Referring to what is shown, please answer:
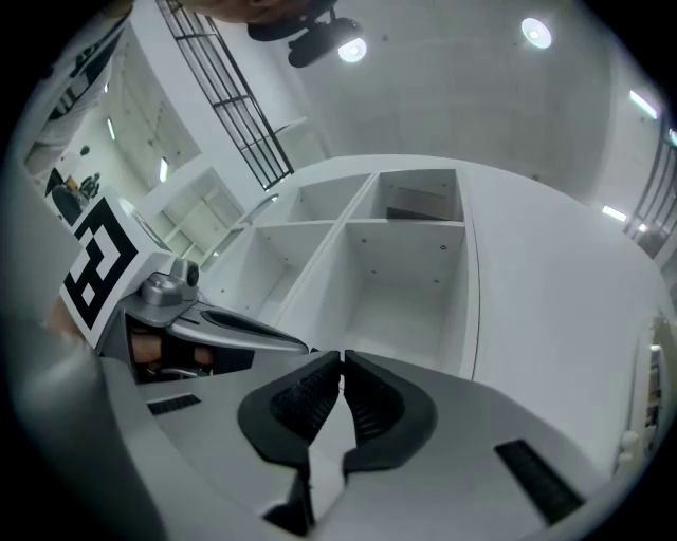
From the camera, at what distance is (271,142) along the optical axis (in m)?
2.713

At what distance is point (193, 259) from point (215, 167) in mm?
3720

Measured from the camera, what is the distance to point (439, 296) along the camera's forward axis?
47.4 centimetres

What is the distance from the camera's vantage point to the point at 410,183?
0.553m

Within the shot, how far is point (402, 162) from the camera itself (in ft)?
4.674

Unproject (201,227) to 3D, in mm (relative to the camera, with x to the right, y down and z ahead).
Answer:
(-3949, -1111, 3561)

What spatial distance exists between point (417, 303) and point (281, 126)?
474.9 centimetres

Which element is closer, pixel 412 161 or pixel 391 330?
pixel 391 330

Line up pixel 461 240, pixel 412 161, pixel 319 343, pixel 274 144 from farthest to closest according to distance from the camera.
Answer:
pixel 274 144 → pixel 412 161 → pixel 319 343 → pixel 461 240

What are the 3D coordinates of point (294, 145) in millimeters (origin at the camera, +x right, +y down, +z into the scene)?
(-1242, -3246, 3526)

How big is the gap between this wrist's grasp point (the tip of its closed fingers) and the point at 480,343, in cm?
23.0

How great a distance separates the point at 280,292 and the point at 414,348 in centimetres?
60.0

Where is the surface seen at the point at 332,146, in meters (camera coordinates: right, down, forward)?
(-0.211, -2.968, 3.344)

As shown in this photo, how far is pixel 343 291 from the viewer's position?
45.1 cm

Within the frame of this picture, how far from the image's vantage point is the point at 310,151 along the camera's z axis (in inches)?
143.05

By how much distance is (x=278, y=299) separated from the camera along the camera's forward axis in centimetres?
69.6

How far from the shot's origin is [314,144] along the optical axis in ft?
11.245

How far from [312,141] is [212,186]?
2674 mm

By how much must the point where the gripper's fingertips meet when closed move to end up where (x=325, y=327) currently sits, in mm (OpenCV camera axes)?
(-35, 106, 295)

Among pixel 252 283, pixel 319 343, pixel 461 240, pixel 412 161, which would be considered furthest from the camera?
pixel 412 161

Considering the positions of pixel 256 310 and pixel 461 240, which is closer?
pixel 461 240

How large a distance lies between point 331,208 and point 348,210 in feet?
1.461

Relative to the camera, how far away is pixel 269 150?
8.848 ft

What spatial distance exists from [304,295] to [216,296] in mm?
471

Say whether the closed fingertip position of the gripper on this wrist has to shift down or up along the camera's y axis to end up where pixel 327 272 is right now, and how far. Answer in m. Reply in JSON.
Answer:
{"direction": "up", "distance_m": 0.041}

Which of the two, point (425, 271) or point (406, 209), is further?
point (425, 271)

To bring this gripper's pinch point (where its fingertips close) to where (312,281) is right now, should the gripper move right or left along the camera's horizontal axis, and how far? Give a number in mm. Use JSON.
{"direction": "left", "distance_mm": 55}
